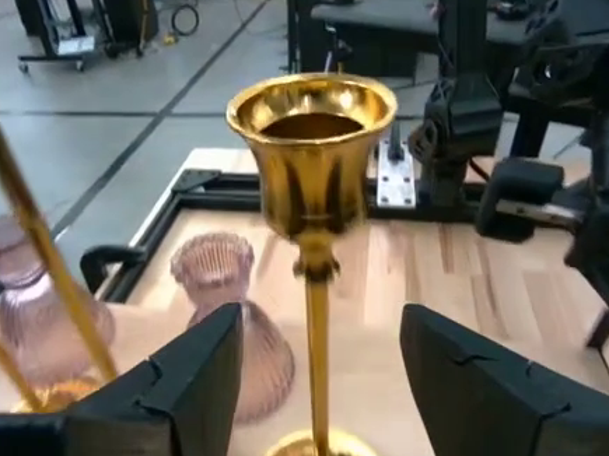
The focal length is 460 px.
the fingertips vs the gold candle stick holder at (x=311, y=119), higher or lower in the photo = lower
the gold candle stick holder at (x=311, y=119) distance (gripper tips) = 5 centimetres
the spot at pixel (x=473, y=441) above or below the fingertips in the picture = below
